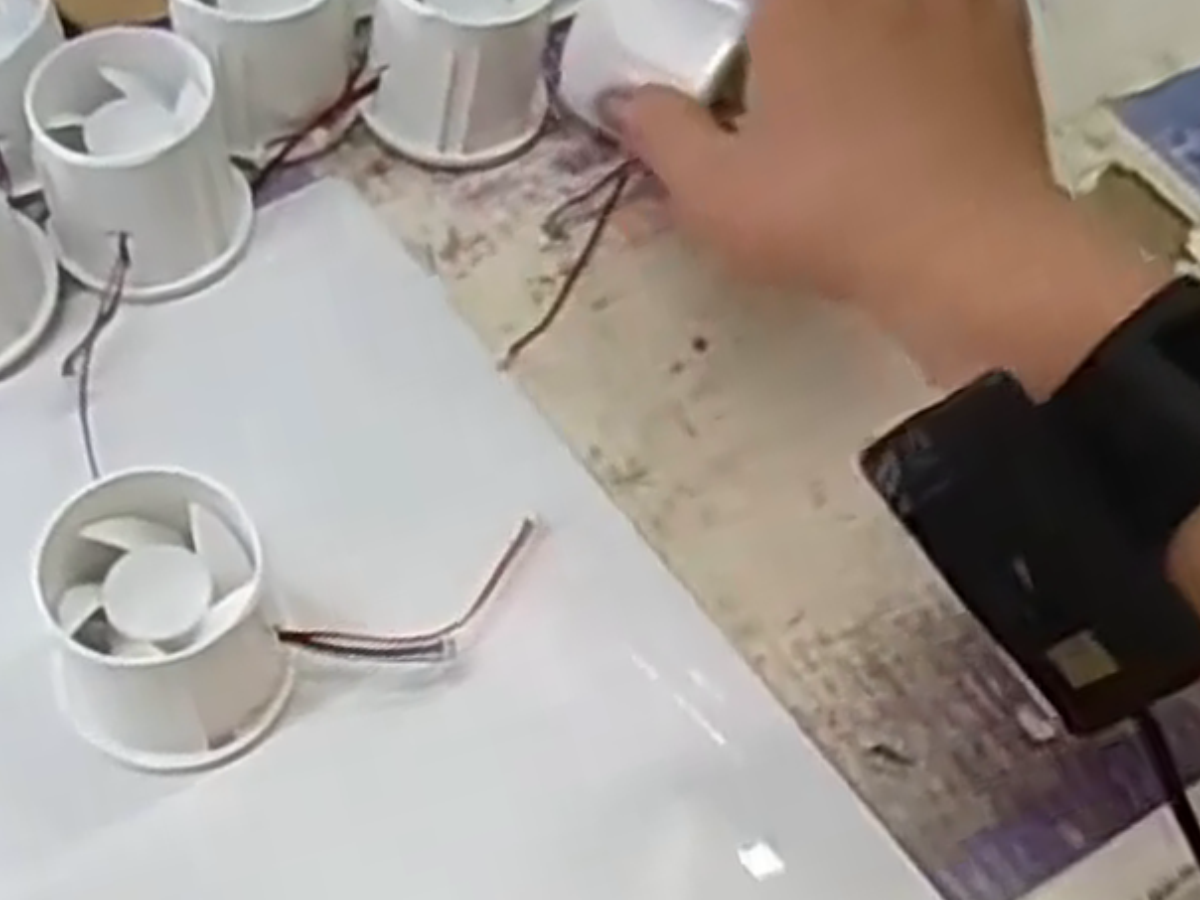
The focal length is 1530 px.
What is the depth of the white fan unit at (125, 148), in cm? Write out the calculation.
Endpoints: (94, 31), (176, 297)
True span ≈ 7.7 cm
Apparent span = √((176 − 94)² + (297 − 31)²) = 278 px
Distance from the camera = focal length × true span / apparent span = 1530 × 7.7 / 278 = 42.4 cm
